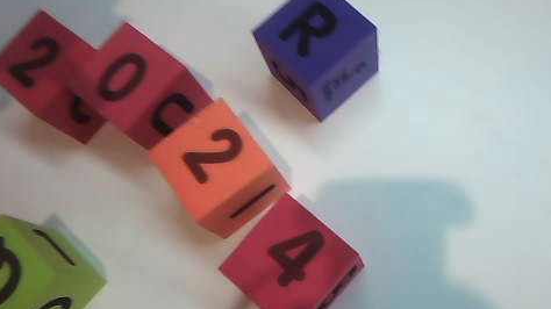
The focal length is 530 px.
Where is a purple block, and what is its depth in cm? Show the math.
Pixel: (316, 45)
Edges: (282, 5), (359, 88)
Size in the image = sqrt((359 - 282)^2 + (88 - 5)^2) = 113 px
Actual size: about 6.7 cm
Distance from the camera = focal length * actual size / size in the image = 530 * 6.7 / 113 = 31.4 cm
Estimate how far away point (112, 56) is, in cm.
30.3
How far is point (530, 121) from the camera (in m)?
0.314
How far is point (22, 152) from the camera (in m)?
0.351
